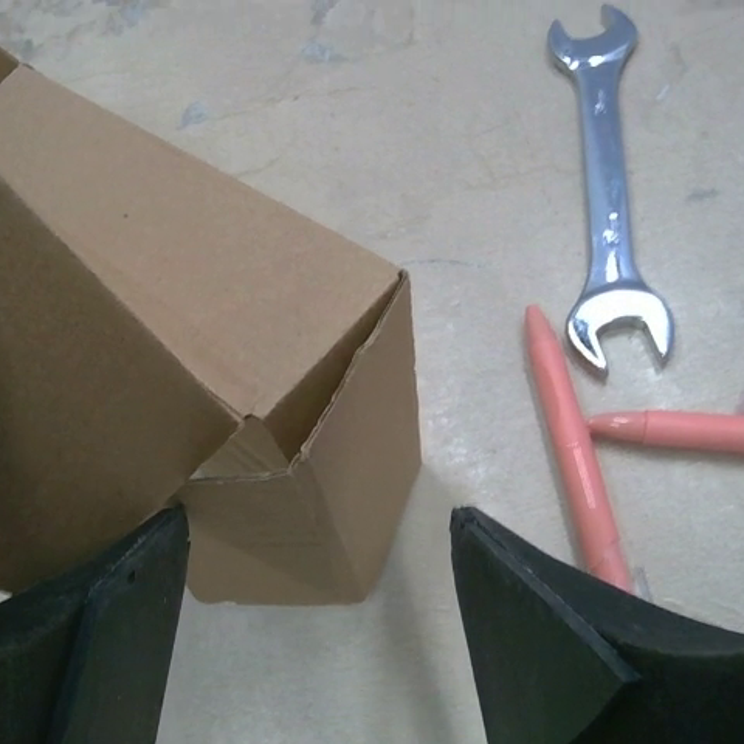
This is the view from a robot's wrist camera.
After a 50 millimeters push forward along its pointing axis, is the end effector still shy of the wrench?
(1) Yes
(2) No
1
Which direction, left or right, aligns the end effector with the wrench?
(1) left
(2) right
2
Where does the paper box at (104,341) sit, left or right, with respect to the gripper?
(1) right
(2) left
2
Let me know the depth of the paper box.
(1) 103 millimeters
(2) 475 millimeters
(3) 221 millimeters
1
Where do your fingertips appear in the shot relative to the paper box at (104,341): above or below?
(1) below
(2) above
1
